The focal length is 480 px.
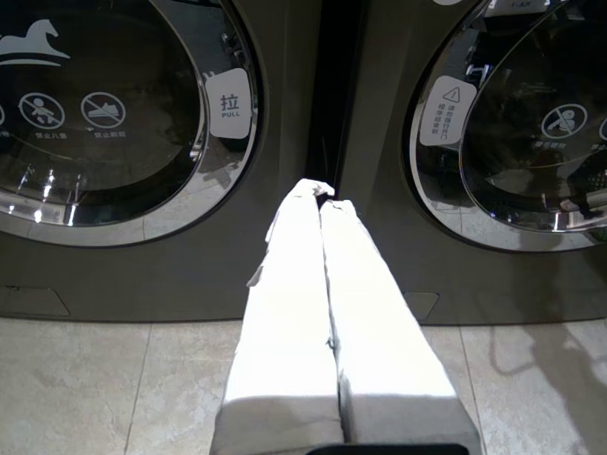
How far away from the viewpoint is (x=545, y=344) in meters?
1.067

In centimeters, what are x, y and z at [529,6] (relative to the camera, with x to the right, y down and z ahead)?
(22.8, -22.5, 51.5)

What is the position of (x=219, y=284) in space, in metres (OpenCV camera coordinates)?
(-0.164, 0.109, 0.929)

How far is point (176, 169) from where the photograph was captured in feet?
2.236

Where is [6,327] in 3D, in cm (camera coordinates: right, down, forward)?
(-63.0, 21.3, 99.4)

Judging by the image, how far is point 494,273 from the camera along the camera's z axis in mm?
910

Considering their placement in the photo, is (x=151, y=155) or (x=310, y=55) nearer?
(x=310, y=55)

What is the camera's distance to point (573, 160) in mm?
704

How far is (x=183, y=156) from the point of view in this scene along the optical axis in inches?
26.12

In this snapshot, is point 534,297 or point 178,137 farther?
point 534,297

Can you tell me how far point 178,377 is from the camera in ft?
3.164

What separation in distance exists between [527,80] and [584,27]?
0.073m

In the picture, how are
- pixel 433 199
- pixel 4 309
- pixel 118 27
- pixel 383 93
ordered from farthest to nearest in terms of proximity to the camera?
pixel 4 309 → pixel 433 199 → pixel 383 93 → pixel 118 27

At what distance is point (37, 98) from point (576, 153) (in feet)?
2.307

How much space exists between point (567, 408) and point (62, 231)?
0.985 m

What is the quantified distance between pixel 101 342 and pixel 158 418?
209mm

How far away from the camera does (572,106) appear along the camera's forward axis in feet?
2.056

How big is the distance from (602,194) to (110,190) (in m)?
0.741

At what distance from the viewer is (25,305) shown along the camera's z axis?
93.8cm

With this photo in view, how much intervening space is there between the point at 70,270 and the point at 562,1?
0.809m

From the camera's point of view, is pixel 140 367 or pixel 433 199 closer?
pixel 433 199

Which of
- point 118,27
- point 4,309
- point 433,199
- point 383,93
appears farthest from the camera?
point 4,309

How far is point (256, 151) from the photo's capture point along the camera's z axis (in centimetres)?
66.8
